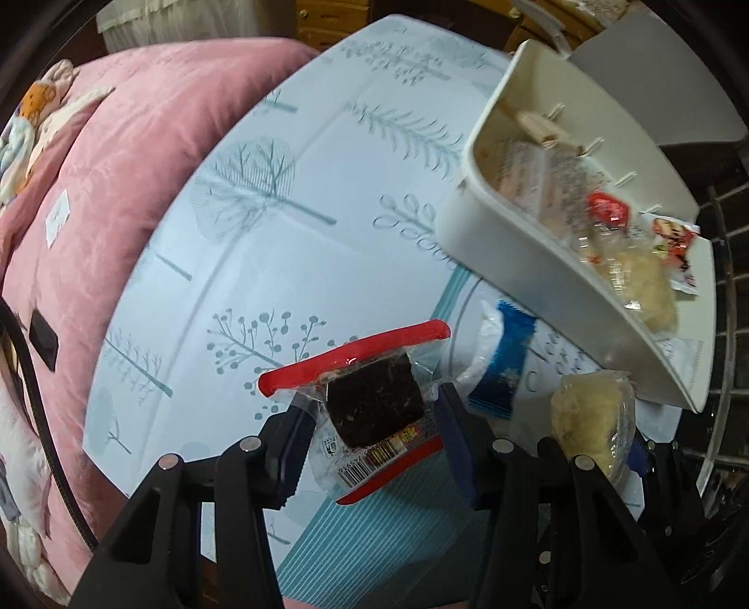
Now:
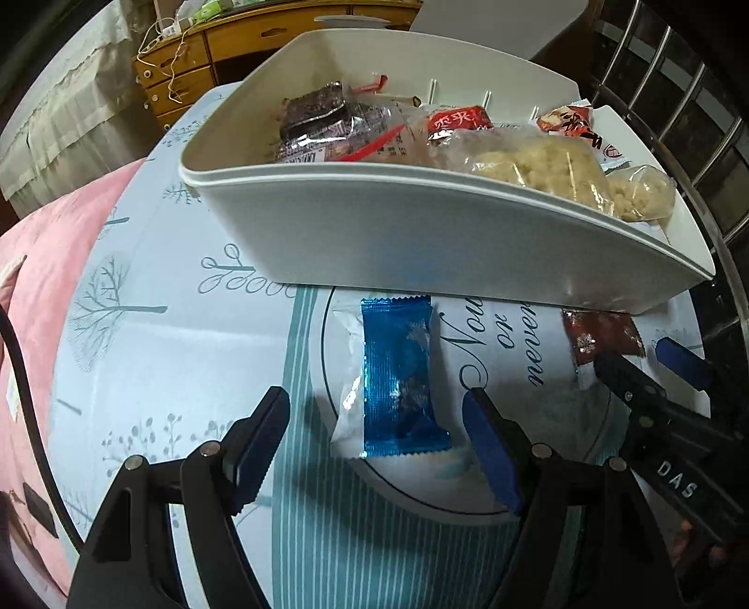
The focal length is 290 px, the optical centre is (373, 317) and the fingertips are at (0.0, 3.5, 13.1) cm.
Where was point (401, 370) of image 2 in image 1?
[511, 362]
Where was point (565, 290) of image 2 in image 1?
[605, 357]
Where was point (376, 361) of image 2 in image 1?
[502, 350]
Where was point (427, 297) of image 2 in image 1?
[535, 318]
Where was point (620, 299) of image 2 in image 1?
[634, 383]
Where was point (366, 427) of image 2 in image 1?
[477, 386]
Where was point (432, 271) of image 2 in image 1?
[543, 304]
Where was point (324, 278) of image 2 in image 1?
[480, 269]
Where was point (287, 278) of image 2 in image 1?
[457, 255]
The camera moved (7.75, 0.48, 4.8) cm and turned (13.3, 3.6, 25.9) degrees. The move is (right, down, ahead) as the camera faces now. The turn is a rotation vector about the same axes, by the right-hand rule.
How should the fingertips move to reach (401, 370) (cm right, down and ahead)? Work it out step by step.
Match in image 1: (511, 362)
Lens distortion: too large to triangulate
Depth by eye ≈ 12.1 cm
Right of the camera = (x - centre x) × depth / focal length = (401 - 373) × 12.1 / 290 = 1.2 cm
Down from the camera = (y - centre y) × depth / focal length = (370 - 317) × 12.1 / 290 = 2.2 cm
Offset = (right, down, depth) - fingertips = (1.2, 2.2, 12.1) - (0.0, 3.5, 13.1) = (1.2, -1.3, -1.0) cm
Between the fingers? maybe
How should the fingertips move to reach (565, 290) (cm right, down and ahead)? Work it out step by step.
Match in image 1: (605, 357)
Lens distortion: too large to triangulate
Depth by eye ≈ 13.5 cm
Right of the camera ≈ 10.7 cm
Down from the camera ≈ -1.5 cm
Offset = (right, down, depth) - fingertips = (10.7, -1.5, 13.5) - (0.0, 3.5, 13.1) = (10.7, -5.0, 0.4) cm
Between the fingers? no
